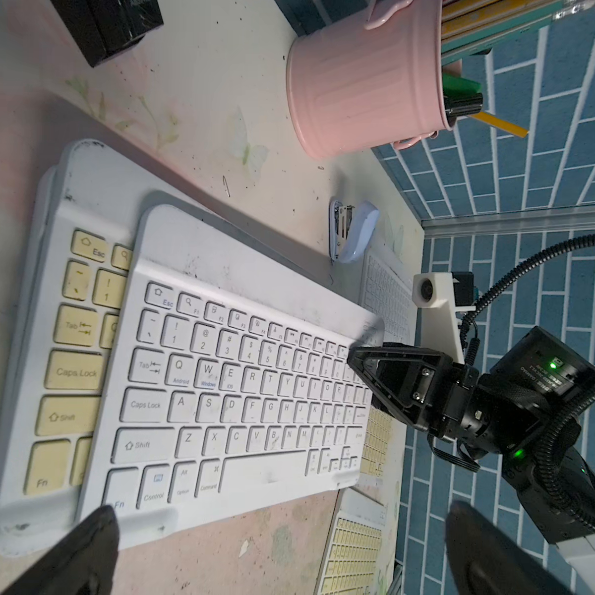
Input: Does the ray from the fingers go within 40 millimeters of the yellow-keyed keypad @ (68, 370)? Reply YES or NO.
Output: NO
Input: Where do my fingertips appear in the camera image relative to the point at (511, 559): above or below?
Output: above
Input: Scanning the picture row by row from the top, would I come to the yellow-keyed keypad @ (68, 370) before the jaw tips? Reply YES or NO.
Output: YES
